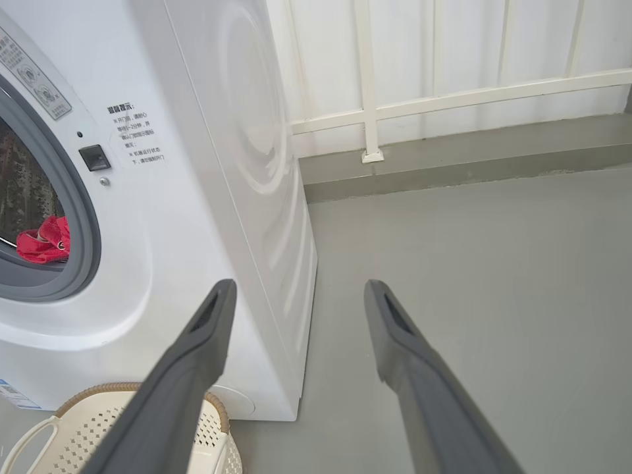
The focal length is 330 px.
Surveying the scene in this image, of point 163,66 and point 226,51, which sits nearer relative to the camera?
point 163,66

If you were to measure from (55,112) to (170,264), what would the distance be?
16.8 cm

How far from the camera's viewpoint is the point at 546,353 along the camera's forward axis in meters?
0.573

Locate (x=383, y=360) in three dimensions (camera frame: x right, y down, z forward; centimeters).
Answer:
(1.9, 3.4, 8.8)

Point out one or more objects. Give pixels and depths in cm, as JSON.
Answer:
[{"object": "white railing", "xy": [461, 99], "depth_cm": 117.5}]

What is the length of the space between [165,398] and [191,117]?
0.267 meters

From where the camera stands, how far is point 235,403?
486 mm

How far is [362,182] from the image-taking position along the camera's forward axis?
1.180 meters

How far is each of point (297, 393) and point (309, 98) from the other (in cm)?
107.5

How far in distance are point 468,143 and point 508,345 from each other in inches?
34.63

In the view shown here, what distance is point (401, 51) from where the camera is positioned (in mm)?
1159

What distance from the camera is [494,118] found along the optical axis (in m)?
1.317

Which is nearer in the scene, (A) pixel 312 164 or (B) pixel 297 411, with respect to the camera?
(B) pixel 297 411

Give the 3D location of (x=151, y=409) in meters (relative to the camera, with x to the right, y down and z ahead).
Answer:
(-0.033, 0.035, 0.059)

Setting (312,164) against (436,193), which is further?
(312,164)

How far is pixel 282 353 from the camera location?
0.473 meters

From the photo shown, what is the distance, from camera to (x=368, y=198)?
1184mm

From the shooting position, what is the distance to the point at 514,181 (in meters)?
1.106
